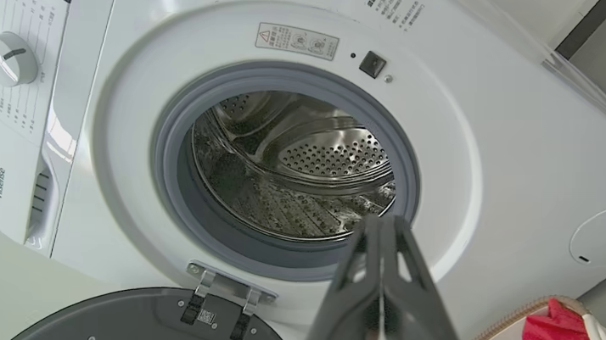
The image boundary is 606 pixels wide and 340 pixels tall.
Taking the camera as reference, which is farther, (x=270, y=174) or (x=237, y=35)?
(x=270, y=174)

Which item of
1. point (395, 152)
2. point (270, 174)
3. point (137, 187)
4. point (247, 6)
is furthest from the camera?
point (270, 174)

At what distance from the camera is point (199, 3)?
429 mm

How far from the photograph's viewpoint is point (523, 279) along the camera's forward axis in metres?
0.557

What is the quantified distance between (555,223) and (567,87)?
7.39 inches

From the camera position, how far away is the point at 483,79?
41.2 cm

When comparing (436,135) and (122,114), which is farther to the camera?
(122,114)

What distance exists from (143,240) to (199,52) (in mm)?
309

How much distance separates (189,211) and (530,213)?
457mm

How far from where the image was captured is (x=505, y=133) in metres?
0.440

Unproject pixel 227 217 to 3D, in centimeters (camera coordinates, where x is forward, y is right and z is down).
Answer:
(67.4, -11.6, 7.4)

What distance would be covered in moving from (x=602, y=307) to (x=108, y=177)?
724 millimetres

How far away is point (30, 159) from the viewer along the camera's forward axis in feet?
1.915

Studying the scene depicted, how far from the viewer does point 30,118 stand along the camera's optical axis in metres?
0.553

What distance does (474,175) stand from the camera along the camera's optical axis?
0.485 meters

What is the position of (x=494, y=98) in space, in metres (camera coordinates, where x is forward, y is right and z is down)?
(0.421, 0.199, -0.076)

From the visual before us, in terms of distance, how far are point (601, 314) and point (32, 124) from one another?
80.4 centimetres

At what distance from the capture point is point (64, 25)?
47.7 cm

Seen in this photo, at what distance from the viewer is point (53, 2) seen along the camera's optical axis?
46.9 cm

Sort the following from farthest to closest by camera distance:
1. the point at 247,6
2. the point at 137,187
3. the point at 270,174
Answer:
the point at 270,174 > the point at 137,187 > the point at 247,6

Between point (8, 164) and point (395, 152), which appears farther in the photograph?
point (8, 164)

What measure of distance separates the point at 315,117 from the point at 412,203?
428 mm

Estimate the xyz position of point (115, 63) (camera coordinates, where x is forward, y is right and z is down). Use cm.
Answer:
(48.8, -19.4, -11.1)
